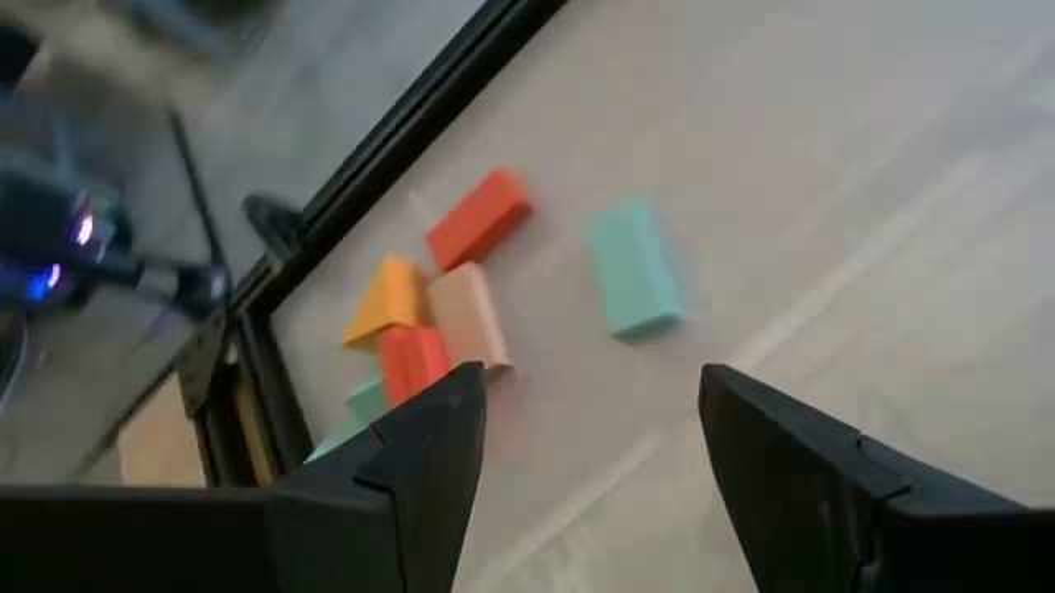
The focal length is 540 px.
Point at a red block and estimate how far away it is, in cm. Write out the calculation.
Pixel: (480, 218)
Endpoints: (436, 263), (523, 182)
Apparent size = sqrt((523 - 436)**2 + (263 - 182)**2) = 119 px
True size ~ 6.7 cm
Depth = focal length * true size / apparent size = 540 * 6.7 / 119 = 30.4 cm
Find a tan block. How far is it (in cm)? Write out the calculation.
Pixel: (467, 317)
Endpoints: (439, 328), (495, 312)
Apparent size = sqrt((495 - 439)**2 + (328 - 312)**2) = 58 px
True size ~ 3.3 cm
Depth = focal length * true size / apparent size = 540 * 3.3 / 58 = 30.7 cm
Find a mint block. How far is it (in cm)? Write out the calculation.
Pixel: (632, 270)
Endpoints: (610, 207), (652, 334)
Apparent size = sqrt((652 - 610)**2 + (334 - 207)**2) = 134 px
True size ~ 6.5 cm
Depth = focal length * true size / apparent size = 540 * 6.5 / 134 = 26.2 cm
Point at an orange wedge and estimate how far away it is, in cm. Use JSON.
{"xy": [384, 303], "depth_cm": 30.2}
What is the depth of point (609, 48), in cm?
30.4
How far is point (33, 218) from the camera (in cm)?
222.4
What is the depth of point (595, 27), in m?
0.313
